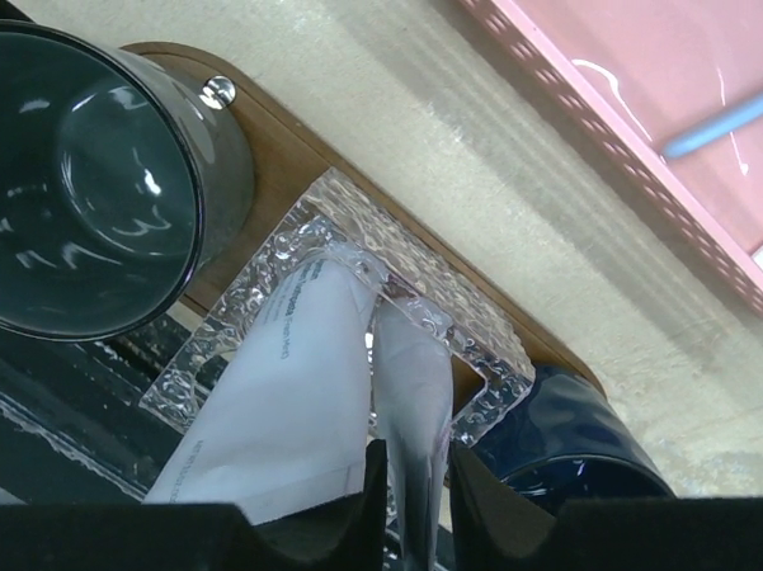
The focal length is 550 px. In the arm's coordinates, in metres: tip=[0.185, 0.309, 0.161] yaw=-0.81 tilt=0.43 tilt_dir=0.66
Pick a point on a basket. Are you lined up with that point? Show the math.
Basket: pixel (602, 51)
Spot straight below the gripper: (418, 447)
Error right in the picture ≈ 0.093 m
Error up in the picture ≈ 0.118 m
Picture right, in the arm's axes = (cos(yaw), sin(yaw)) = (cos(-0.81), sin(-0.81)) = (0.689, -0.724)
Picture up, in the arm's axes = (-sin(yaw), cos(yaw)) = (0.724, 0.689)
Move = error right × picture right + error up × picture up = 0.093 × (0.689, -0.724) + 0.118 × (0.724, 0.689) = (0.150, 0.014) m
Goal = tip + move = (0.185, 0.309) + (0.150, 0.014) = (0.335, 0.323) m
Length of the move = √(0.150² + 0.014²) = 0.151 m
Lined up (within 0.02 m)? 0.151 ≥ 0.02, so no
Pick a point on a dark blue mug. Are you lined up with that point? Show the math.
Dark blue mug: pixel (561, 451)
Spot straight below the gripper: (418, 447)
Error right in the picture ≈ 0.054 m
Error up in the picture ≈ -0.030 m
Picture right, in the arm's axes = (cos(yaw), sin(yaw)) = (cos(-0.81), sin(-0.81)) = (0.689, -0.724)
Picture up, in the arm's axes = (-sin(yaw), cos(yaw)) = (0.724, 0.689)
Move = error right × picture right + error up × picture up = 0.054 × (0.689, -0.724) + (-0.030) × (0.724, 0.689) = (0.015, -0.060) m
Goal = tip + move = (0.185, 0.309) + (0.015, -0.060) = (0.200, 0.249) m
Length of the move = √(0.015² + (-0.060)²) = 0.062 m
Lined up (within 0.02 m)? 0.062 ≥ 0.02, so no
